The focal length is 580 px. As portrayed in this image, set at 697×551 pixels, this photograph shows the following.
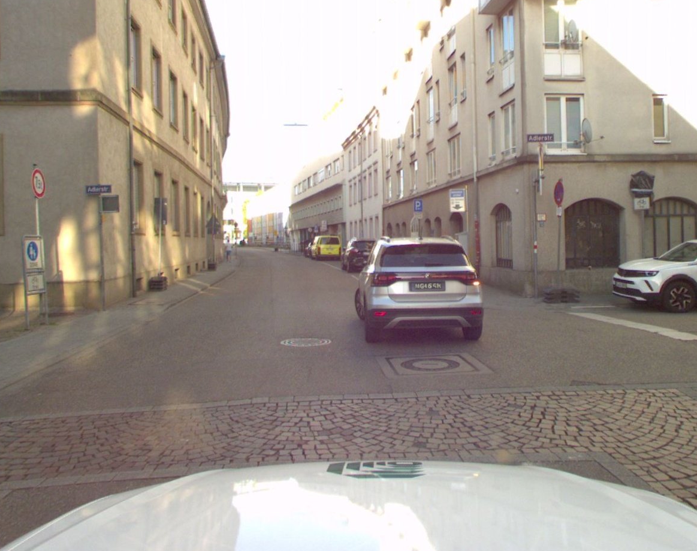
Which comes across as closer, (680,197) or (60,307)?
(60,307)

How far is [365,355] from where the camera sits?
780cm

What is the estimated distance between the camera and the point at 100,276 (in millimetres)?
14332

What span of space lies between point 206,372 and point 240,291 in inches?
463

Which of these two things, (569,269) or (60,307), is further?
(569,269)

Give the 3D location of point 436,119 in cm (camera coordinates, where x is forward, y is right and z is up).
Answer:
(2348, 363, 637)

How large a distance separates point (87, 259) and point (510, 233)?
11.4 meters

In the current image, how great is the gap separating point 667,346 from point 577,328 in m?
1.89

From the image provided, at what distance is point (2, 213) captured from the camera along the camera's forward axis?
1410 cm

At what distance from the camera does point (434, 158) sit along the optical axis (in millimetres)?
24345

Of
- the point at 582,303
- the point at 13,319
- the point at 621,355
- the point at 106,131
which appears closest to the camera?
the point at 621,355

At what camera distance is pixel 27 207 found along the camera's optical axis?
14.1 meters

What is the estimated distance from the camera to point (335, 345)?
27.6ft

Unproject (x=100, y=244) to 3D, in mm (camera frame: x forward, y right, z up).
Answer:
(14265, -5986, 745)

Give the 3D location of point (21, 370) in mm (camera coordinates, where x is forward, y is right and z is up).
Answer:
(7852, -4286, -1211)

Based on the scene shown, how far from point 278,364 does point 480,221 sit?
12864mm

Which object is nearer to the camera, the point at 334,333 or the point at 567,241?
the point at 334,333

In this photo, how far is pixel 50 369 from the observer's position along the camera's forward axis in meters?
8.00

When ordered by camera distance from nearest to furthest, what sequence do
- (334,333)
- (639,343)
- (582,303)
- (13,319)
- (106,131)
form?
(639,343)
(334,333)
(13,319)
(582,303)
(106,131)

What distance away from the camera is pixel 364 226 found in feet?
144

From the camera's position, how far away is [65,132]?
14.1 m

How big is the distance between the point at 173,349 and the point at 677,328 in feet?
26.1

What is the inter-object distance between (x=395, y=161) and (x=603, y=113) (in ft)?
58.6
